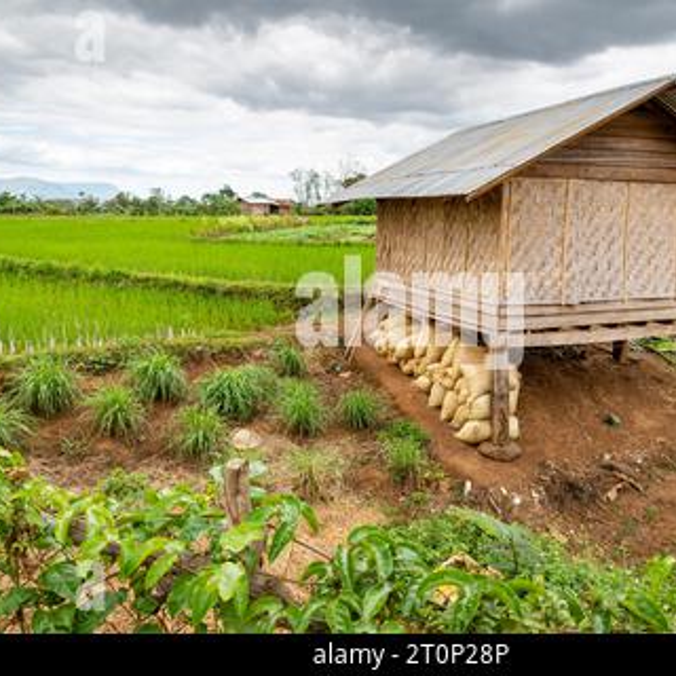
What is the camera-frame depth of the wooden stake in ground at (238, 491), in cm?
255.7
